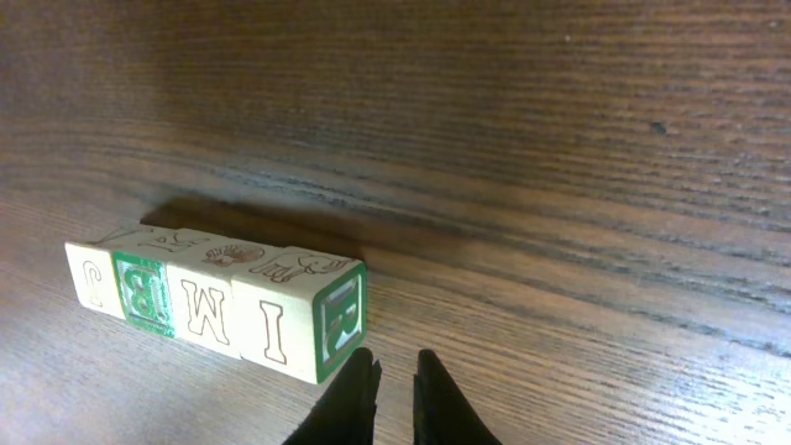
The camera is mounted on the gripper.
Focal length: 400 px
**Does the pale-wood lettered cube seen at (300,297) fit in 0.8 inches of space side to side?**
No

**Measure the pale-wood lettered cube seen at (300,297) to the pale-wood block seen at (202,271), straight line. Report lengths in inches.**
The pale-wood lettered cube seen at (300,297) and the pale-wood block seen at (202,271) sit about 1.5 inches from each other.

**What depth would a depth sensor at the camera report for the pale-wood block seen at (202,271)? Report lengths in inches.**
The camera sees the pale-wood block seen at (202,271) at a depth of 5.0 inches.

